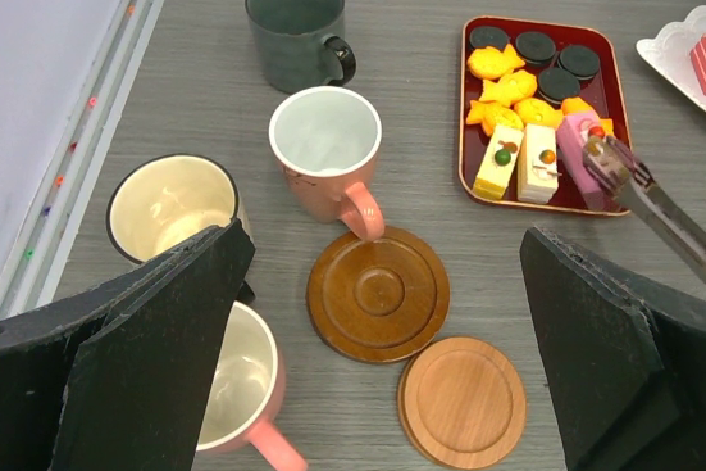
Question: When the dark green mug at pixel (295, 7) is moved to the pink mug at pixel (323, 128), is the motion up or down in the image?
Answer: down

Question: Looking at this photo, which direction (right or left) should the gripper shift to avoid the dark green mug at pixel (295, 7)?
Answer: right

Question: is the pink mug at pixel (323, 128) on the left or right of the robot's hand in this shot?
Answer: left

